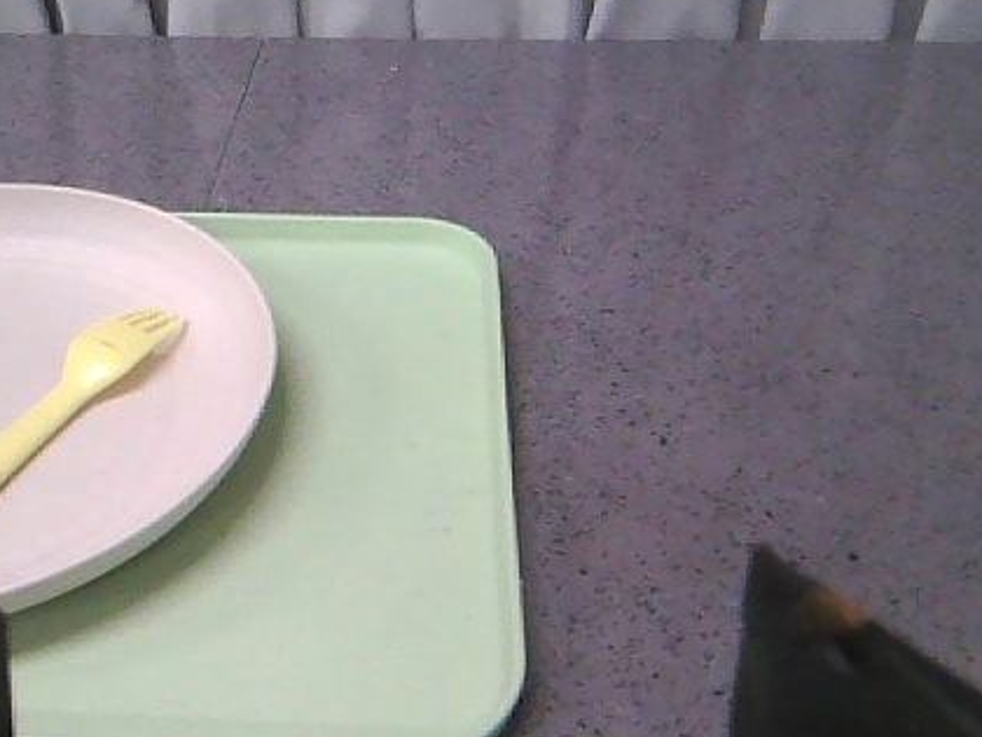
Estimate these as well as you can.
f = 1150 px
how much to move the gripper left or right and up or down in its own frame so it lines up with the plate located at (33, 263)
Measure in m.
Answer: The gripper should go 0.131 meters left and 0.059 meters down.
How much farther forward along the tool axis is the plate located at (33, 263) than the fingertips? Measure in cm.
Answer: Around 35.4 centimeters forward.
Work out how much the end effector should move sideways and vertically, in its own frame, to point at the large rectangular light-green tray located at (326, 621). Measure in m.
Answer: It's 0.009 meters left and 0.118 meters down.
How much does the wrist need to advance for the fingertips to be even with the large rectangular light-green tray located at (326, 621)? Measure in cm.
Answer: About 18.7 centimeters.
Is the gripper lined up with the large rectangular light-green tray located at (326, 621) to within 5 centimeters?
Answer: nope
